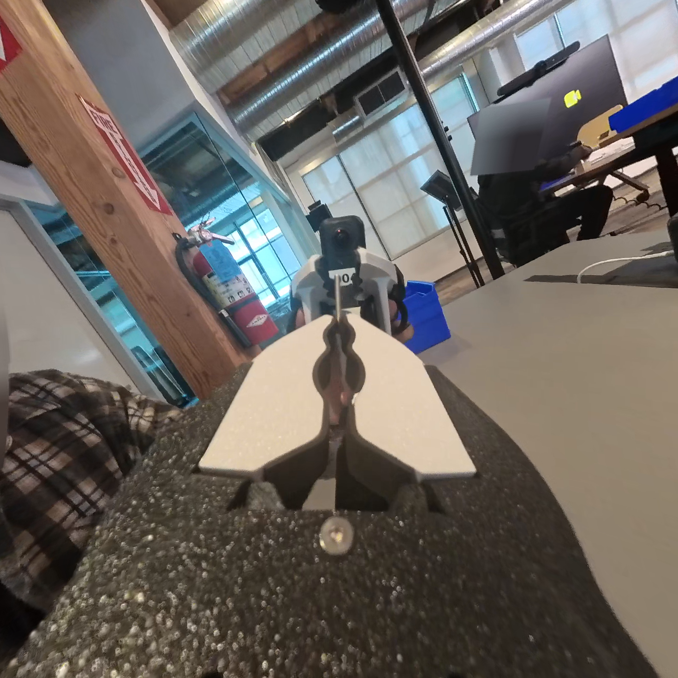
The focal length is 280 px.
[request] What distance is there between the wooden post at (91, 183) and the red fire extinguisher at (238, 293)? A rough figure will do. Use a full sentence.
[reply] The actual distance between the wooden post at (91, 183) and the red fire extinguisher at (238, 293) is close to 0.43 m.
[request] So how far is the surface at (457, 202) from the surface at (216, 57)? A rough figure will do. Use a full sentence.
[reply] The surface at (457, 202) and the surface at (216, 57) sit about 2.16 m from each other.
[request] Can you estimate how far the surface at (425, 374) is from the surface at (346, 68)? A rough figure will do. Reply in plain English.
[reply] Straight-line distance, the surface at (346, 68) to the surface at (425, 374): 3.89 m.
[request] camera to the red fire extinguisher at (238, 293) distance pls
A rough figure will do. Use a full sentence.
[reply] The red fire extinguisher at (238, 293) sits 0.79 m from the camera.
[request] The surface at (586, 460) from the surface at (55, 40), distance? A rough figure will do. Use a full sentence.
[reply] Between the surface at (586, 460) and the surface at (55, 40), the distance is 1.37 m.
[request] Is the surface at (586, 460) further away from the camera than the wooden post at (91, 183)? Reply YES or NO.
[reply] NO
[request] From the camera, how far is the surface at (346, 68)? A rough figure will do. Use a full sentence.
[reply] From the lens, the surface at (346, 68) is about 2.86 m away.
